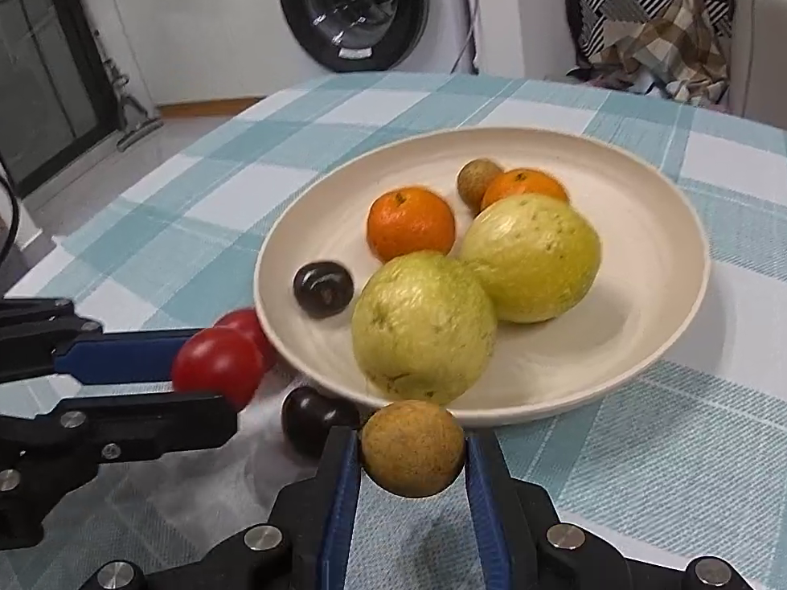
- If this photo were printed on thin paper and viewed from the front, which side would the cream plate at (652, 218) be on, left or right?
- Right.
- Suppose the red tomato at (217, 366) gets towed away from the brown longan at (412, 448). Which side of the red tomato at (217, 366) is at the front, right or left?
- Left.
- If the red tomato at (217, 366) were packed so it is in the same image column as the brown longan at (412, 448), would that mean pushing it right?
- Yes.
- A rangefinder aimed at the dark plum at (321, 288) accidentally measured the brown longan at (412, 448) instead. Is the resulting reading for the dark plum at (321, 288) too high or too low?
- Too low.
